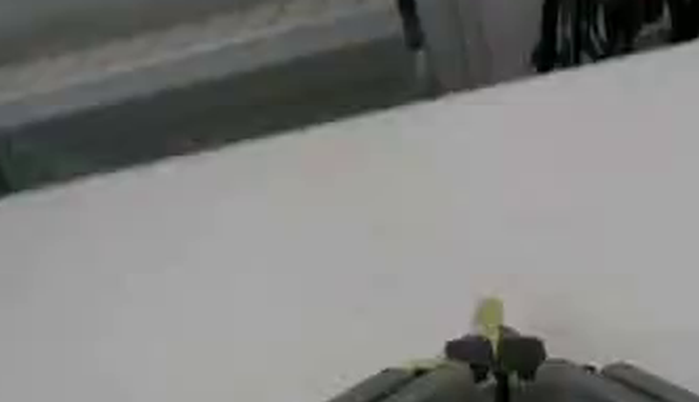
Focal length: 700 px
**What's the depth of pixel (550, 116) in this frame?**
342 mm

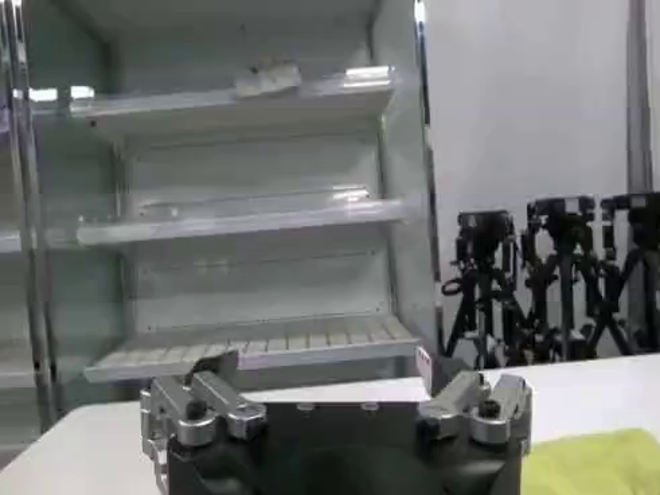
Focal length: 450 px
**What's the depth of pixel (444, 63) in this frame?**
1793 mm

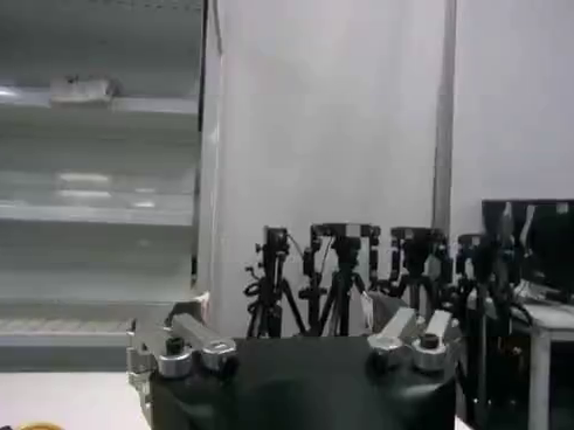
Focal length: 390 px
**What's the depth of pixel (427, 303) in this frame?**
1435 mm

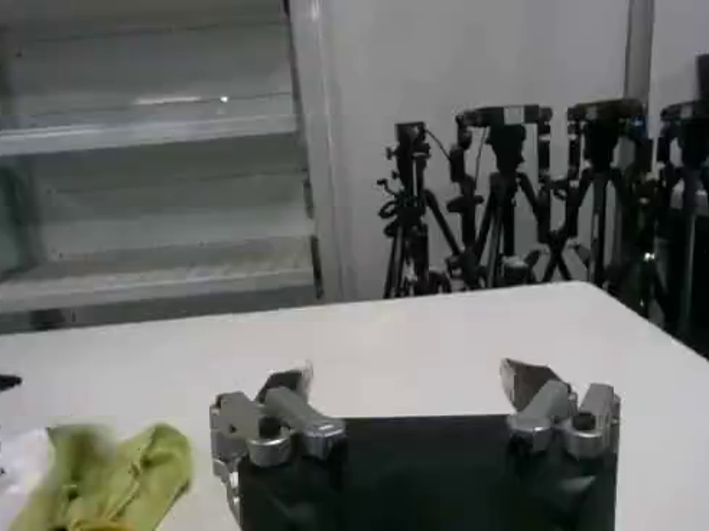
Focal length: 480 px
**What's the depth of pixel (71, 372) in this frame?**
612 mm

